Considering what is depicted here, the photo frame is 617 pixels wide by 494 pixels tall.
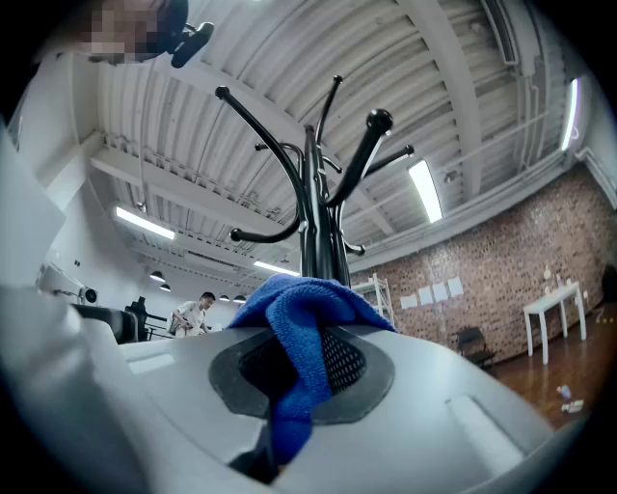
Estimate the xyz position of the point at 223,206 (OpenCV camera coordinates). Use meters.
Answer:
(-1.413, -0.638, 2.255)

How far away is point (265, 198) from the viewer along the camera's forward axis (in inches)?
94.20

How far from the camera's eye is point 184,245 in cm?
333.2

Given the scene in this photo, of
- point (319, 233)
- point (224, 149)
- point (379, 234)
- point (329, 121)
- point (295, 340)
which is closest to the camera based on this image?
point (295, 340)

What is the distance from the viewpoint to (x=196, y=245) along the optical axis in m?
3.51

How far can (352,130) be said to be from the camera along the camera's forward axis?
1.41 metres

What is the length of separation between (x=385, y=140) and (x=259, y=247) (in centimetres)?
358.8

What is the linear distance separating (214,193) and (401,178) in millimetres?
3062

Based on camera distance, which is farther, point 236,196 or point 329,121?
point 236,196

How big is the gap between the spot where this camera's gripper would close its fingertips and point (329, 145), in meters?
1.97

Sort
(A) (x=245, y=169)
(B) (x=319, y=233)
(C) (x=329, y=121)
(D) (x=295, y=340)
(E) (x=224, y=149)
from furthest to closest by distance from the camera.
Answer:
1. (A) (x=245, y=169)
2. (E) (x=224, y=149)
3. (C) (x=329, y=121)
4. (B) (x=319, y=233)
5. (D) (x=295, y=340)

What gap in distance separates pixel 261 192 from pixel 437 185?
119.94 inches

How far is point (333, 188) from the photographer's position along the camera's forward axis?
7.158ft

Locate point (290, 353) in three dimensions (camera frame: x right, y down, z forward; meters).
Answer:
(-0.009, 0.062, 0.072)

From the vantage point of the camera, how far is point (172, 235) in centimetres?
214.6

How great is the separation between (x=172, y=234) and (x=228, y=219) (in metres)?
1.21

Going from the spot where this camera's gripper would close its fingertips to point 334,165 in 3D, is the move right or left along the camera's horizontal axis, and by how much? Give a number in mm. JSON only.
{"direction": "right", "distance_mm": 94}

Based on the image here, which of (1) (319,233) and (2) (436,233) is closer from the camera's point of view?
(1) (319,233)

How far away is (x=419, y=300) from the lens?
7.293ft

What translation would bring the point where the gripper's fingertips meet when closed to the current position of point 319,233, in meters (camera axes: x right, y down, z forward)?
(0.021, -0.064, 0.046)

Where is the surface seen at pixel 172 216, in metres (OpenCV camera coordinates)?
(-3.058, -0.634, 2.604)

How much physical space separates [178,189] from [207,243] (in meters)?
2.27

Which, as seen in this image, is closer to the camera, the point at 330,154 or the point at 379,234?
the point at 330,154

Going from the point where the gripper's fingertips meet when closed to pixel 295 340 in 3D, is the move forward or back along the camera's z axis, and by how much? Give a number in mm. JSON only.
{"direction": "back", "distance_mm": 33}

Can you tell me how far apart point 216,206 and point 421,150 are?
3.21 meters

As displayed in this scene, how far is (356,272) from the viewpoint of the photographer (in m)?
3.54

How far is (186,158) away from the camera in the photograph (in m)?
1.54
